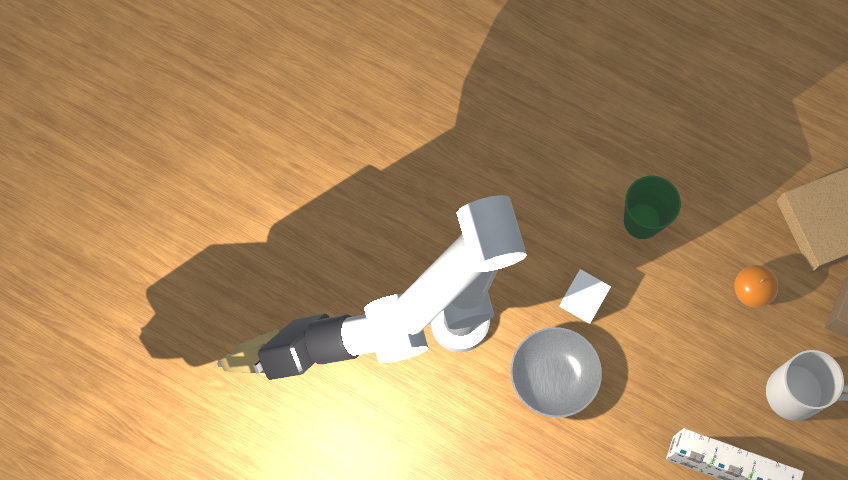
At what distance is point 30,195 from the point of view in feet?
7.648

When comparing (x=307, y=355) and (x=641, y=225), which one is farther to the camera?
(x=641, y=225)

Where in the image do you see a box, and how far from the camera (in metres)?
(725, 459), 2.144 metres

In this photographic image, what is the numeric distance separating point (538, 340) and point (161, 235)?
61.4 centimetres

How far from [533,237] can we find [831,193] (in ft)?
1.544

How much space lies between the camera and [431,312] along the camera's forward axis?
1888mm

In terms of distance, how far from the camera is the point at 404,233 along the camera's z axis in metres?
2.323

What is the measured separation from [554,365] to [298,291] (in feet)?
1.357

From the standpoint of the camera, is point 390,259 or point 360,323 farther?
point 390,259

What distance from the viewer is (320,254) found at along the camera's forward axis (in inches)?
91.03

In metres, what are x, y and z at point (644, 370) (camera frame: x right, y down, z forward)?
(0.340, 0.201, 2.270)

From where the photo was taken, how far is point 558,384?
225.8 cm

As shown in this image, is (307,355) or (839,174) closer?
(307,355)

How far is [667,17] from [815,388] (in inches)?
25.60

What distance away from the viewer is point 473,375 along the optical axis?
2.264 m

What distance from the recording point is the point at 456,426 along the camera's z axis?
2.242 metres

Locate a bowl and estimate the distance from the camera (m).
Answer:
(556,372), 2.263 m

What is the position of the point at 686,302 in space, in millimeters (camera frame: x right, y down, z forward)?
(410, 98, 2300)

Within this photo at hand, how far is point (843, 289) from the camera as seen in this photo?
227.8 centimetres
